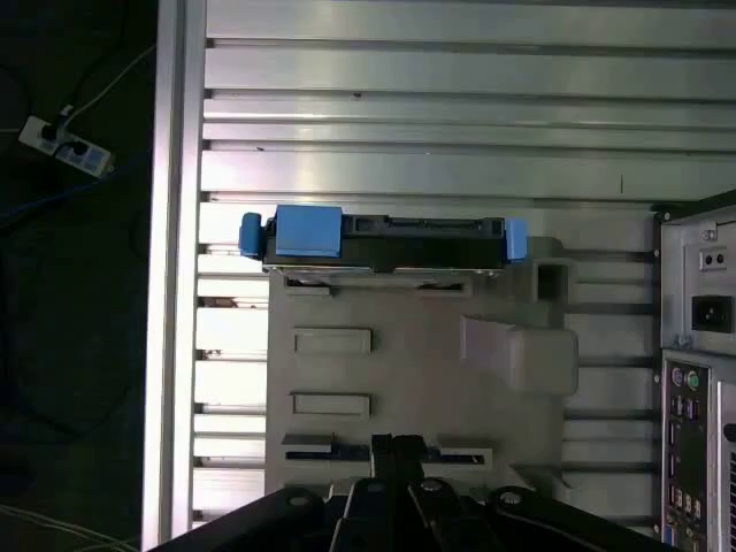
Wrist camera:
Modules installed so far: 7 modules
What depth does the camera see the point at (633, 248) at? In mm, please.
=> Somewhere near 344 mm.
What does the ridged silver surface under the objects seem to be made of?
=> It seems to be made of metal, probably aluminium.
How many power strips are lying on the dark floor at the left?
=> There is one power strip on the floor.
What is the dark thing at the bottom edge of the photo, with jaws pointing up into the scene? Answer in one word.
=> Gripper
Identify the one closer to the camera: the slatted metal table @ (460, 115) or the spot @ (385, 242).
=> The closer one is the spot @ (385, 242).
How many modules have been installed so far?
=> So far, 7 modules have been installed.
